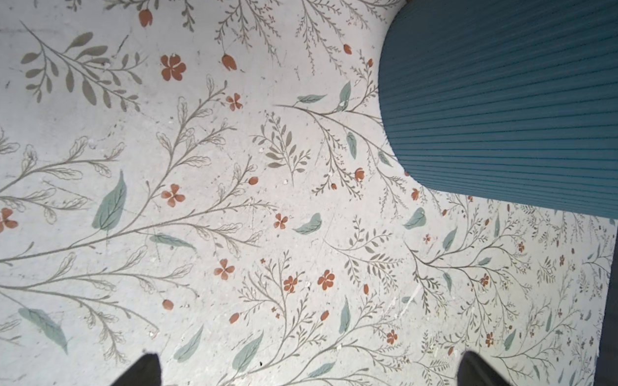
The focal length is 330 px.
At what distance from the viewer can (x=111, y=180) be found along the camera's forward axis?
205 mm

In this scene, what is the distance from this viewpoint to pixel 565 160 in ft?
0.656

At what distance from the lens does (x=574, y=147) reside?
191 mm

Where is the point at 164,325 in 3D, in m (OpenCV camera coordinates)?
(-0.098, 0.084, 0.227)

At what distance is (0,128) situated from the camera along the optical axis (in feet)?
0.579

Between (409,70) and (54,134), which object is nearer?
(54,134)

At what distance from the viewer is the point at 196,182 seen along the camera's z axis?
23.2 centimetres

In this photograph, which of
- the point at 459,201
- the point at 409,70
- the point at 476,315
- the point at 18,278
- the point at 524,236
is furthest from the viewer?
the point at 524,236

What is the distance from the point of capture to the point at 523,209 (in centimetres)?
46.4

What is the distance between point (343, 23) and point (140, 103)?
180 millimetres

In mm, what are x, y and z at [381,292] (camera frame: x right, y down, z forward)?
(72, 92, 331)

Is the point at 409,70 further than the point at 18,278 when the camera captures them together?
Yes

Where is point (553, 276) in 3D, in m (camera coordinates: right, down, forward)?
(0.380, 0.120, 0.518)

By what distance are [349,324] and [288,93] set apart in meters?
0.202

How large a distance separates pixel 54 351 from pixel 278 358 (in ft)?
0.500

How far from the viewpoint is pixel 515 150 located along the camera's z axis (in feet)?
0.733

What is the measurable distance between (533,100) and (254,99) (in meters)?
0.185

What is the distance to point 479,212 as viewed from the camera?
1.346 feet

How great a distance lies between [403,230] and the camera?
13.46 inches

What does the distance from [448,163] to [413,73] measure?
0.077m

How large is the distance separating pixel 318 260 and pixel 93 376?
0.172 meters

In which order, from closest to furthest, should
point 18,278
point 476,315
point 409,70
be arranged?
point 18,278 < point 409,70 < point 476,315

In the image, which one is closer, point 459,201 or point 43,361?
point 43,361
